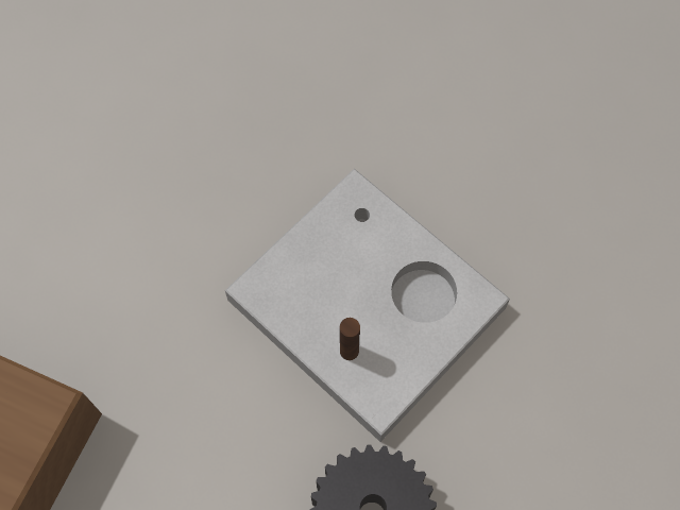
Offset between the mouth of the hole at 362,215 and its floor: 0.3 in
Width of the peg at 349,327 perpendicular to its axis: 0.2 in
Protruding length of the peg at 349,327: 0.9 in
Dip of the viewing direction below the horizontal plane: 67°
